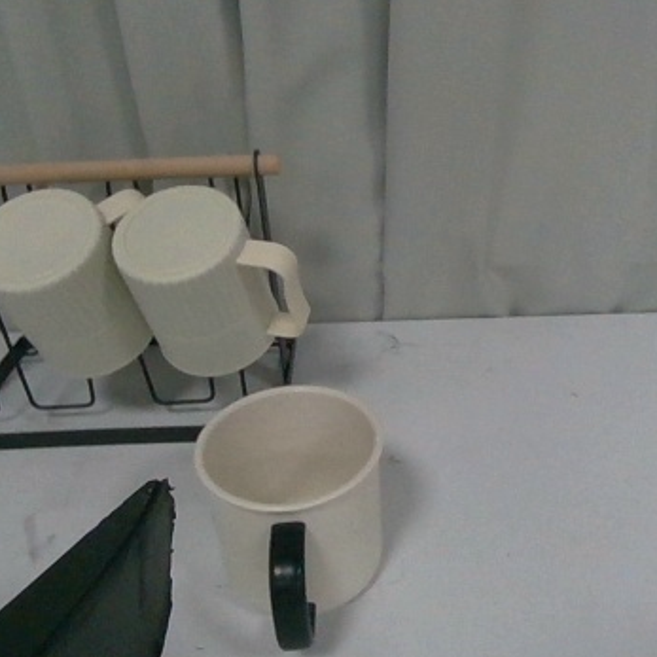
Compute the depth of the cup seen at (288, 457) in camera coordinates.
43.8 centimeters.

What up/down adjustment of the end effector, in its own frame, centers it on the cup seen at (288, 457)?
Down: 22.1 centimeters.

